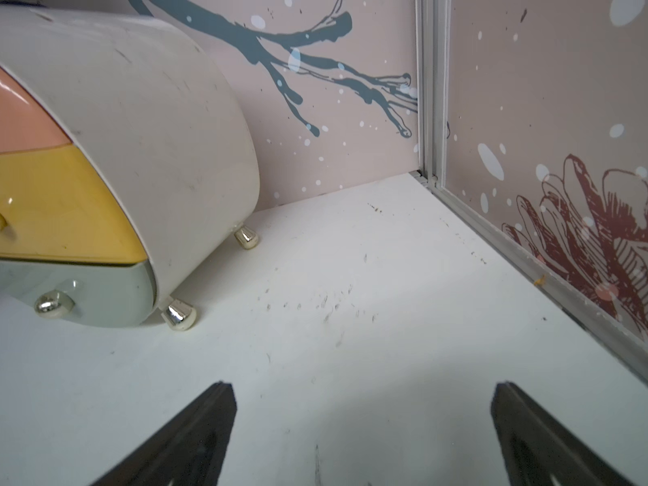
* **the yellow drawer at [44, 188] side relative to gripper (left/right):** left
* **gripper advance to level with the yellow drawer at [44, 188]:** 10.6 cm
